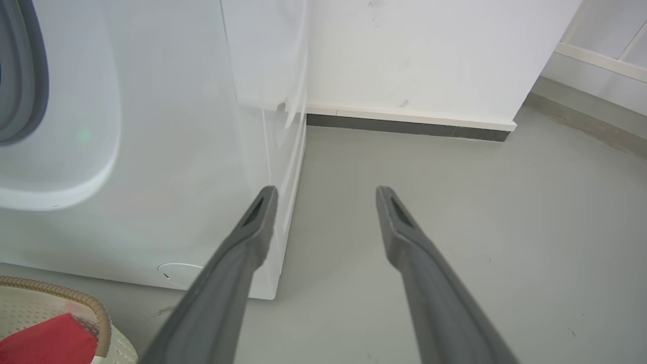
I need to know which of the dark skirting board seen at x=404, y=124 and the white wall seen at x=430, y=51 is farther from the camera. The dark skirting board
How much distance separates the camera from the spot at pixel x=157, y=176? Approx. 22 cm
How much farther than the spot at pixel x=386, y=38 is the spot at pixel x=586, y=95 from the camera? Approx. 37 cm
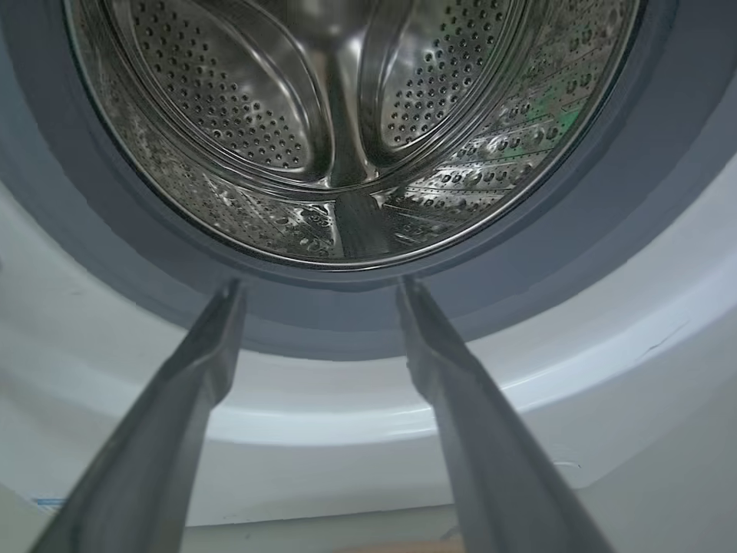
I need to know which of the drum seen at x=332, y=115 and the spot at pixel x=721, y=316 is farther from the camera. The drum seen at x=332, y=115
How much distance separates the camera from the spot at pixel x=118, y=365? Approx. 23 cm
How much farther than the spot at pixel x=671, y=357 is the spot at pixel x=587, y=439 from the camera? Approx. 9 cm
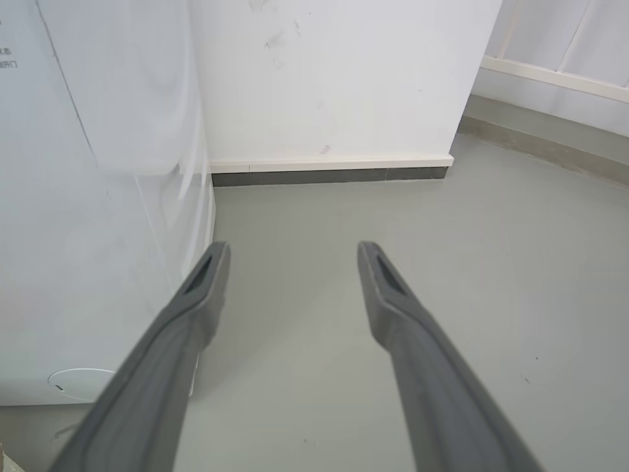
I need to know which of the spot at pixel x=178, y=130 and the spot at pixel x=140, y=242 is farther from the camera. The spot at pixel x=178, y=130
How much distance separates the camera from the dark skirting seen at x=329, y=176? Approx. 94 cm
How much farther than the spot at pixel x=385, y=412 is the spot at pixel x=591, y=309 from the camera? Approx. 17 cm
